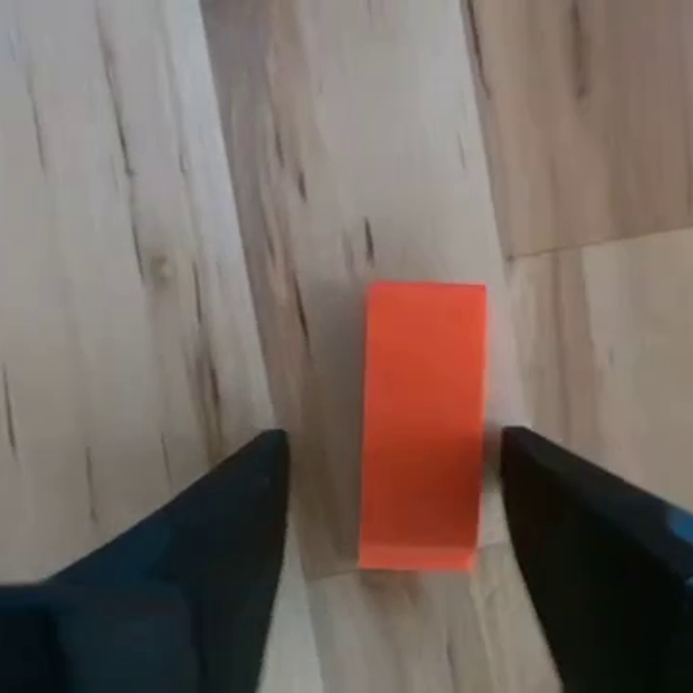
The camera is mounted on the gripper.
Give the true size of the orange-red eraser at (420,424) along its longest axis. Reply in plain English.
I'd say 4.3 cm.
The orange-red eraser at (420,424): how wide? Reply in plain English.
It measures about 1.7 cm.
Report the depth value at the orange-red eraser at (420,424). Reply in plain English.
It's roughly 9.0 cm from the lens.
